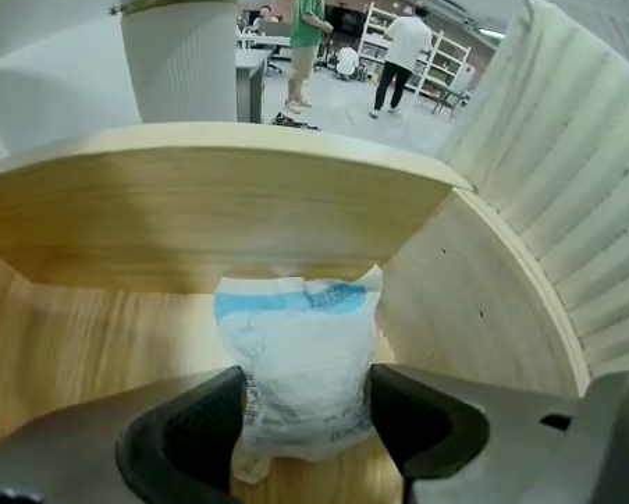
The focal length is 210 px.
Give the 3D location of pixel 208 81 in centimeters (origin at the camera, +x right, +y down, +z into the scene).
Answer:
(-24.4, -40.8, 38.7)

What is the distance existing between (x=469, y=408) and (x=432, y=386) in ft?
0.05

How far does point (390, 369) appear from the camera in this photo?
76mm

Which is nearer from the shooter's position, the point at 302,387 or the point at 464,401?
the point at 464,401

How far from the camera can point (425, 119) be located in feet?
10.60

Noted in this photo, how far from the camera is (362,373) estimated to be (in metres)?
0.08

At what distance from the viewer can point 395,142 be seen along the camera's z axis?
226.8cm

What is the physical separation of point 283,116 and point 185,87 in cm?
187.2

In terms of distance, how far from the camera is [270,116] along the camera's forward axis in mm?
2093

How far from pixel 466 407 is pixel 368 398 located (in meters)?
0.05

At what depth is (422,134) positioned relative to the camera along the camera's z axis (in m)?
2.66

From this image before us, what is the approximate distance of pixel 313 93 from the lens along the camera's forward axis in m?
2.90

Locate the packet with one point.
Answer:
[301,352]

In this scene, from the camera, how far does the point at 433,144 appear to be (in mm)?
2530

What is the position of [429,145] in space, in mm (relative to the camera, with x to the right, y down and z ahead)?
(1520, -1419, 2462)

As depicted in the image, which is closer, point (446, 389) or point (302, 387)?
point (446, 389)

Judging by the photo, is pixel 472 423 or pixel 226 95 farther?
pixel 226 95

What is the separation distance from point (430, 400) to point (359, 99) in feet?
13.58
